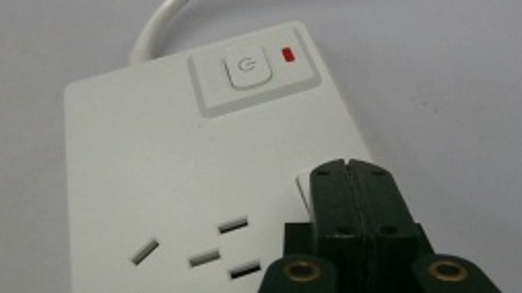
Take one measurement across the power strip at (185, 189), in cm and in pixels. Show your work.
True size ≈ 8.4 cm
Endpoints: (71, 247), (345, 110)
Apparent size = √((345 − 71)² + (247 − 110)²) = 306 px
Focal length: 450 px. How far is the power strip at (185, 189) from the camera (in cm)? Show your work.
Depth = focal length × true size ÷ apparent size = 450 × 8.4 ÷ 306 = 12.4 cm
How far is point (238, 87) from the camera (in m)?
0.137
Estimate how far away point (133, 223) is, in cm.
11.9
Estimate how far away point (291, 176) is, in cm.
12.2
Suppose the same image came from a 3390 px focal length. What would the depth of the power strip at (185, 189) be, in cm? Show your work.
Depth = focal length × true size ÷ apparent size = 3390 × 8.4 ÷ 306 = 93.1 cm
